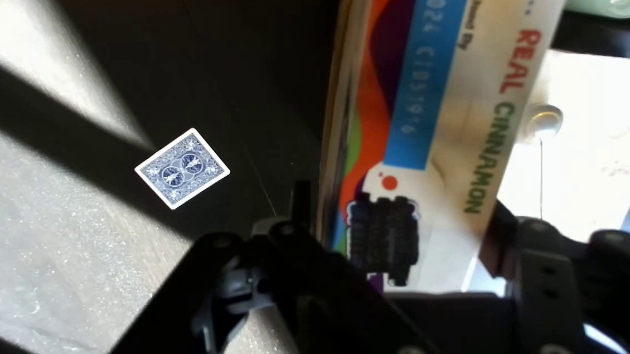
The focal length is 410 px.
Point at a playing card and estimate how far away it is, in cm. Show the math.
Location: (183, 169)
Opposite edges: (165, 146), (198, 193)
Span in the image = √((198 - 165)² + (193 - 146)²) = 57 px
Physical span ≈ 6.3 cm
Depth = focal length · physical span / span in the image = 410 · 6.3 / 57 = 45.3 cm
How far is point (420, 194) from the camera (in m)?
0.127
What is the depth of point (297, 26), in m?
0.384
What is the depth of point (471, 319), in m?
0.089
